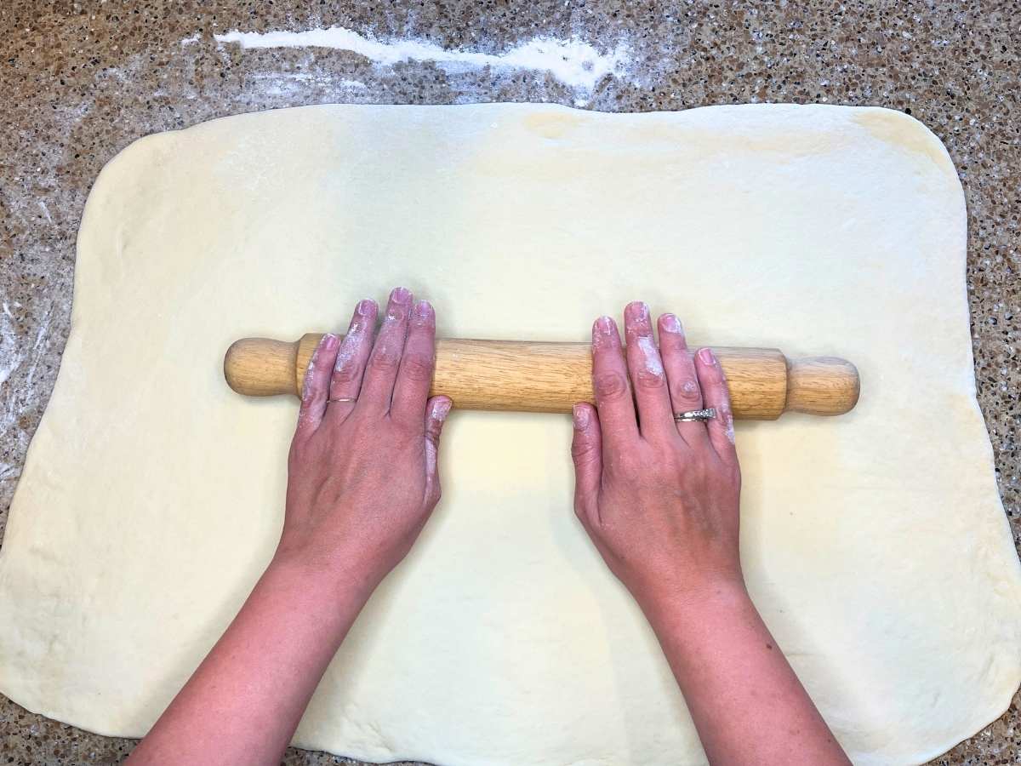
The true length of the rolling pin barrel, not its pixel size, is 40.0 centimetres.
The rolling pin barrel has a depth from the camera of 57.9 centimetres.
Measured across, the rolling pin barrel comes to 4.2 centimetres.
